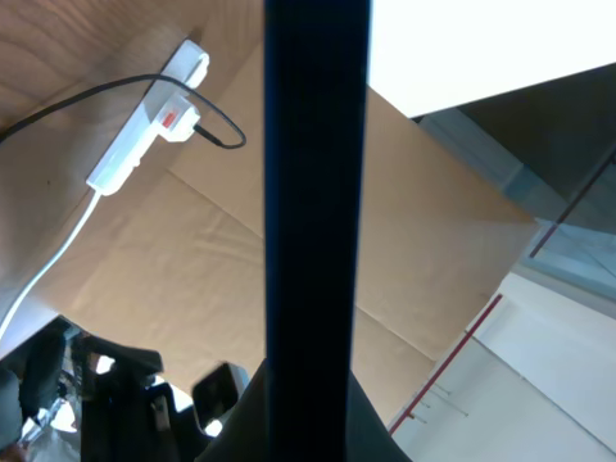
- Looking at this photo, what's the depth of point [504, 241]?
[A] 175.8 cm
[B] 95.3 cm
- [B] 95.3 cm
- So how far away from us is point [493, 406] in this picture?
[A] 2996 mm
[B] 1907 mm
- [A] 2996 mm
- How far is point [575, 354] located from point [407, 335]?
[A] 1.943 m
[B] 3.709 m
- [A] 1.943 m
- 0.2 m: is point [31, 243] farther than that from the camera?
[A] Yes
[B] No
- [A] Yes
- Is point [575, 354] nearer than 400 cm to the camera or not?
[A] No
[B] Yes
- [B] Yes
